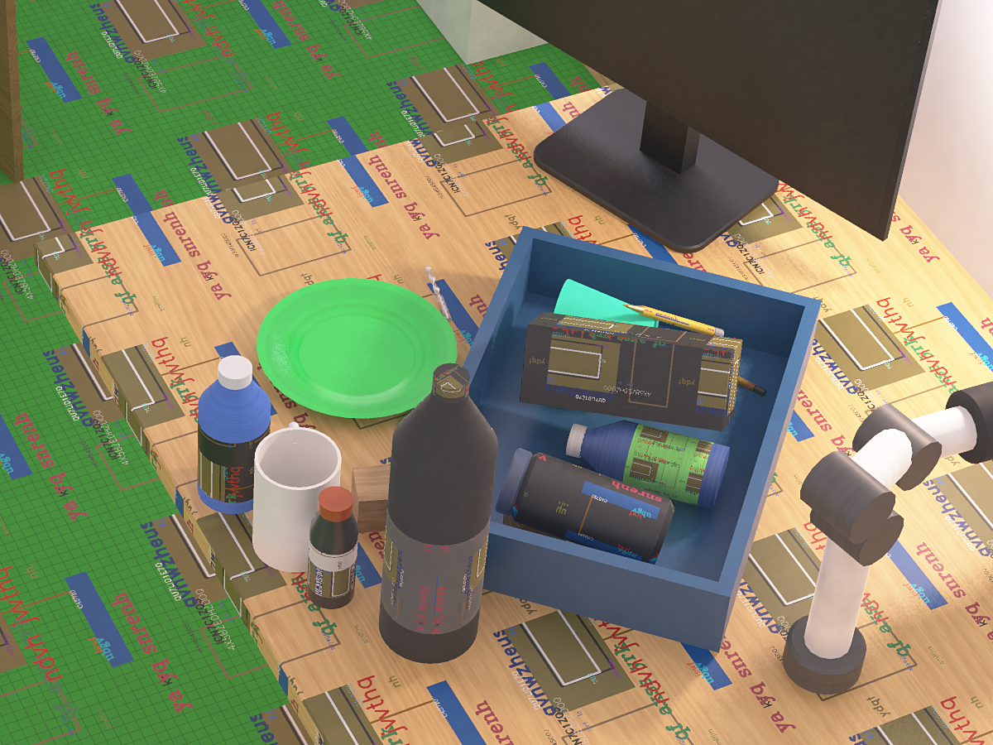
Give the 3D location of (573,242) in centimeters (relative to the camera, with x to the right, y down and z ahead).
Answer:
(7.5, -12.6, 282.6)

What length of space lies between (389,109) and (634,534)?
1.60m

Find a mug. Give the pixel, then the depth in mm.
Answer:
(290, 492), 2523 mm

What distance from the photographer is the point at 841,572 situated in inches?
96.39

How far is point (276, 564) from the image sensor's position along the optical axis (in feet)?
8.51

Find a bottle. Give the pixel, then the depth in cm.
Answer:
[231,436], 256.8 cm

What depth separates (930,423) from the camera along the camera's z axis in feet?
8.38

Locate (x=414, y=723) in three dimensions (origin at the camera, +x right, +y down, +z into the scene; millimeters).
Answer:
(-70, 300, 2485)

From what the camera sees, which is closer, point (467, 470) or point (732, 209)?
point (467, 470)

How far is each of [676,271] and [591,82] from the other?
135.6cm

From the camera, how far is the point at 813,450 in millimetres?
2755

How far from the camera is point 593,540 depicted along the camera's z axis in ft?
8.42

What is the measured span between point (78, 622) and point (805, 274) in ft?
3.21

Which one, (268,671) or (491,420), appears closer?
(491,420)

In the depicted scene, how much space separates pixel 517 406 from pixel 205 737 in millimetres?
703

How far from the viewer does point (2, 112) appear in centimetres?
381.1

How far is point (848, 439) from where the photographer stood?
9.086 feet

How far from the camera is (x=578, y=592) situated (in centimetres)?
256.6
